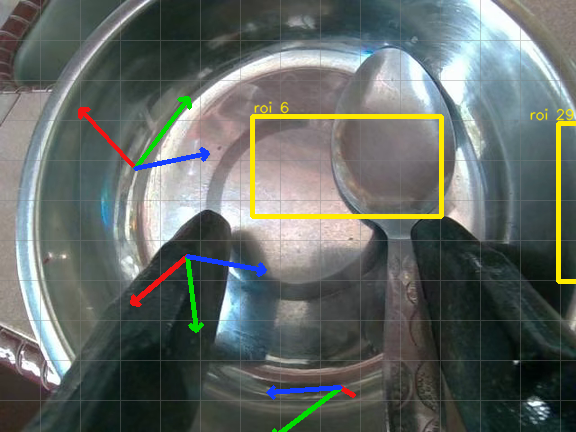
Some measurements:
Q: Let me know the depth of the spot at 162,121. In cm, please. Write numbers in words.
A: Fourteen centimetres.
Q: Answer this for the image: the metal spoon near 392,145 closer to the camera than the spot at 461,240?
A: No.
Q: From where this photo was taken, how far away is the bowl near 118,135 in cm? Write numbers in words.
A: Thirteen centimetres.
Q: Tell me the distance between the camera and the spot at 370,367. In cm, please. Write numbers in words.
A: Eleven centimetres.
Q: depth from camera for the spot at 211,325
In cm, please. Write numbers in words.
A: Eight centimetres.
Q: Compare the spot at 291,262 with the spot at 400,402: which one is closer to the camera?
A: The spot at 400,402.
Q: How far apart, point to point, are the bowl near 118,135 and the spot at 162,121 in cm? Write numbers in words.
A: Two centimetres.
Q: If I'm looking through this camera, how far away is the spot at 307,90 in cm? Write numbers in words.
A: Fourteen centimetres.
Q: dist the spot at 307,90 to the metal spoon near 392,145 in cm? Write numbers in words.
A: Four centimetres.
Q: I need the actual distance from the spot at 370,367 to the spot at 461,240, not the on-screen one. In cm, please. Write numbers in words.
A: Five centimetres.
